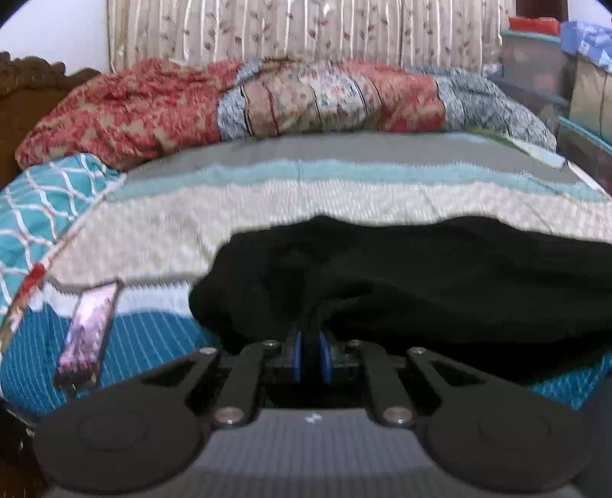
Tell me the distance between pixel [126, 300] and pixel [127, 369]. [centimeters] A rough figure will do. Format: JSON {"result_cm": 10}
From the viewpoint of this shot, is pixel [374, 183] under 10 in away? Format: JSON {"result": false}
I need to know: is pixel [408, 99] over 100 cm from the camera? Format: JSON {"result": false}
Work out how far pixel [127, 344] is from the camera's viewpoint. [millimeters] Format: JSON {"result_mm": 240}
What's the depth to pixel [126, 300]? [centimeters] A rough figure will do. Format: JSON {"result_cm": 29}
